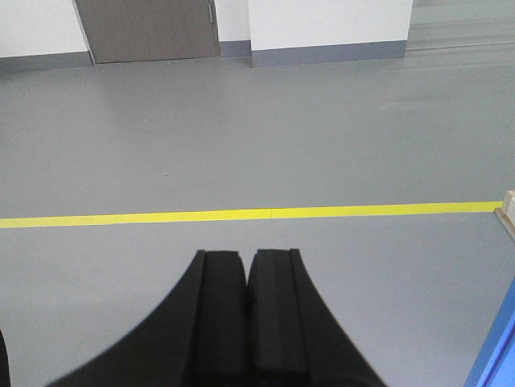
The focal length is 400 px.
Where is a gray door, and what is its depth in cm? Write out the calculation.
Position in the image: (149, 27)
Endpoints: (84, 31), (217, 31)
Apparent size = 217 − 84 = 133 px
Real size ≈ 92.2 cm
Depth = focal length × real size ÷ apparent size = 400 × 92.2 ÷ 133 = 277.3 cm
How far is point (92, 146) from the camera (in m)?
1.970
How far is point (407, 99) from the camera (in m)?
2.061
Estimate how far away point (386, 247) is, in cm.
126.9
